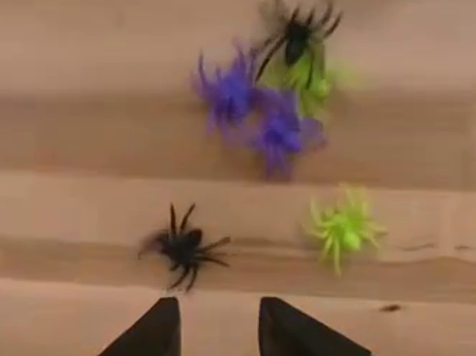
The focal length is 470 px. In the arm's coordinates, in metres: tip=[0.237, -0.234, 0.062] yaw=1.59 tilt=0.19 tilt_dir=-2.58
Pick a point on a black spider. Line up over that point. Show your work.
Black spider: pixel (183, 247)
Spot straight below the gripper: (227, 247)
Offset right in the image ≈ -0.018 m
Offset up in the image ≈ -0.001 m
Image right, in the arm's axes = (cos(yaw), sin(yaw)) = (cos(1.59), sin(1.59)) = (-0.019, 1.000)
Image up, in the arm's axes = (-sin(yaw), cos(yaw)) = (-1.000, -0.019)
Move = offset right × image right + offset up × image up = -0.018 × (-0.019, 1.000) + (-0.001) × (-1.000, -0.019) = (0.001, -0.018) m
Target = tip + move = (0.237, -0.234) + (0.001, -0.018) = (0.238, -0.252) m
Length of the move = √(0.001² + (-0.018)²) = 0.018 m
Already lined up (within 0.02 m)? 0.018 < 0.02, so yes
